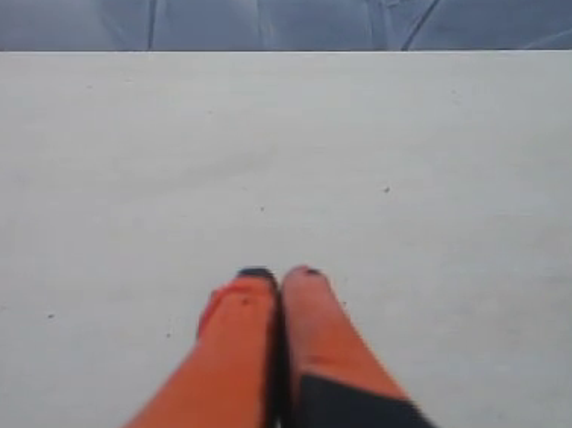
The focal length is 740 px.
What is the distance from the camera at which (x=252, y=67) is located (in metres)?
0.668

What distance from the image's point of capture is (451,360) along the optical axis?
0.380 meters

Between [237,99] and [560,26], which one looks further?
[560,26]

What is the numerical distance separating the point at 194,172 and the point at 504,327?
23.2 centimetres

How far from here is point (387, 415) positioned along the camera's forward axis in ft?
0.263

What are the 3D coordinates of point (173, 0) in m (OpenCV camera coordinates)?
(-0.121, -0.229, 0.784)

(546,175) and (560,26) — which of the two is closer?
(546,175)

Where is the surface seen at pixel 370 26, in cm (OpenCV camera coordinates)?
(9.3, -20.5, 80.2)

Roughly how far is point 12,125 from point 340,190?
0.267m

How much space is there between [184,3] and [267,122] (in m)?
0.273

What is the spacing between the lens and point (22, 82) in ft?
2.113

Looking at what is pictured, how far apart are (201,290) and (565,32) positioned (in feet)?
1.851

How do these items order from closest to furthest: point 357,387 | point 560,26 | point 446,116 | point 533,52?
1. point 357,387
2. point 446,116
3. point 533,52
4. point 560,26

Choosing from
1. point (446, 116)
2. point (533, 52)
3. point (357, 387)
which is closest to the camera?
point (357, 387)

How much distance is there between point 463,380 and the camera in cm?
37.0

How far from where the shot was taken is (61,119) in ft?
1.929

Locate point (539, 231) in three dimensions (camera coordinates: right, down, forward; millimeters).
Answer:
(154, 10, 465)

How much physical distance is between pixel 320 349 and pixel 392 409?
13 mm

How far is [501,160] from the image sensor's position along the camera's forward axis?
0.533 meters

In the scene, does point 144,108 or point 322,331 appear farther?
point 144,108

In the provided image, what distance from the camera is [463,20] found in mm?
793

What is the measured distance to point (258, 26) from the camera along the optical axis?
2.634 feet

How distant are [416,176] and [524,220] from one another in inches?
3.06
